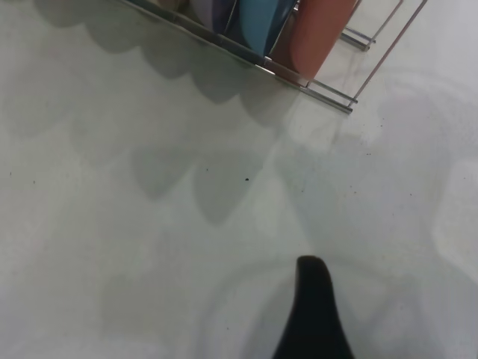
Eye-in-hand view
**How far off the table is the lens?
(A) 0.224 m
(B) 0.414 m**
(A) 0.224 m

